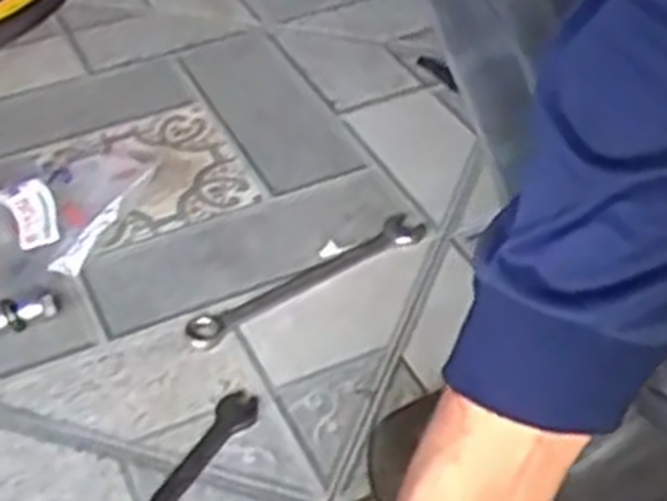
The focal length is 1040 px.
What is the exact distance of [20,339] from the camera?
2.289 ft

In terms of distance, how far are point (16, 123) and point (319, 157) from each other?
0.889ft

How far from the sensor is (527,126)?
485mm

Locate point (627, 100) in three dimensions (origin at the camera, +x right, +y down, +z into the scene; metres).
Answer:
(0.095, -0.049, 0.341)

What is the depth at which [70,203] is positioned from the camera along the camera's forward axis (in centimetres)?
77.0

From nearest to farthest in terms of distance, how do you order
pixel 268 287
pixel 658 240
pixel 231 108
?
1. pixel 658 240
2. pixel 268 287
3. pixel 231 108

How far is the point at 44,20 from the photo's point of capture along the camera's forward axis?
1.013 metres

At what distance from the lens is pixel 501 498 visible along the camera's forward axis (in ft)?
1.203

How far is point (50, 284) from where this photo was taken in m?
0.738

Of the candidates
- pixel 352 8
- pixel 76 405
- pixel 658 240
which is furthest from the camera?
pixel 352 8

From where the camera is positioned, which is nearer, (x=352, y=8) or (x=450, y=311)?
(x=450, y=311)

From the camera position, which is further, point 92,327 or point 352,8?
point 352,8

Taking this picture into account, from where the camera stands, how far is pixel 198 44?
984 millimetres

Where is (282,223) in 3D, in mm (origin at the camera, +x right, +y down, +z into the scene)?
(-38, -20, 781)

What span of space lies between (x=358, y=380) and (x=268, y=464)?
83 millimetres

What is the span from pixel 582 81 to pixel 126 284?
0.458 m

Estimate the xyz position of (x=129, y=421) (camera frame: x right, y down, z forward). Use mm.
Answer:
(-127, 106, 644)

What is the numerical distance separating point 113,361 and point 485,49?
1.102 feet

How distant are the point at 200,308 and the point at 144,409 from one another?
0.091m

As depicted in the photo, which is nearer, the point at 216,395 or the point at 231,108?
the point at 216,395

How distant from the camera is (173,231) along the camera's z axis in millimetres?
780

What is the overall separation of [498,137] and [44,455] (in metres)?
0.339
